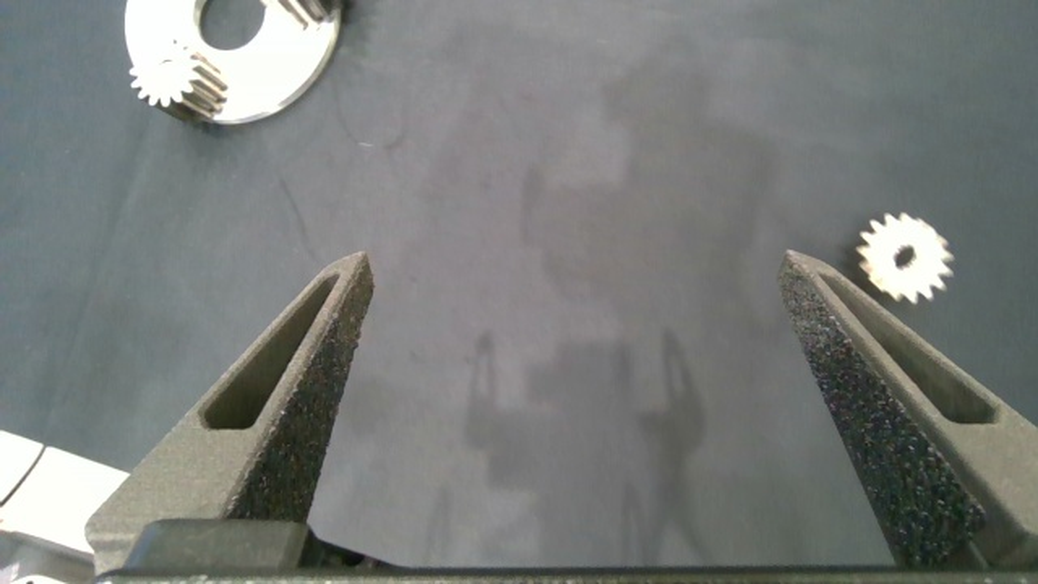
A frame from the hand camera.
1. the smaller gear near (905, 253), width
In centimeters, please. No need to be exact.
~5cm
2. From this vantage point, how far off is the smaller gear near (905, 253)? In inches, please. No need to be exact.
~11in
